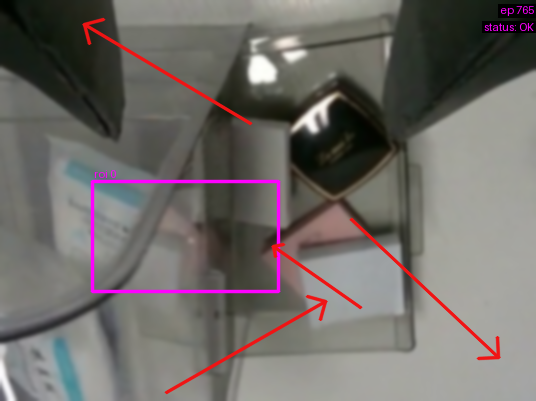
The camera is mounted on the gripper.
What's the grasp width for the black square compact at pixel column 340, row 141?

About 6.6 cm

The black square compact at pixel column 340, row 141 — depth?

About 44.0 cm

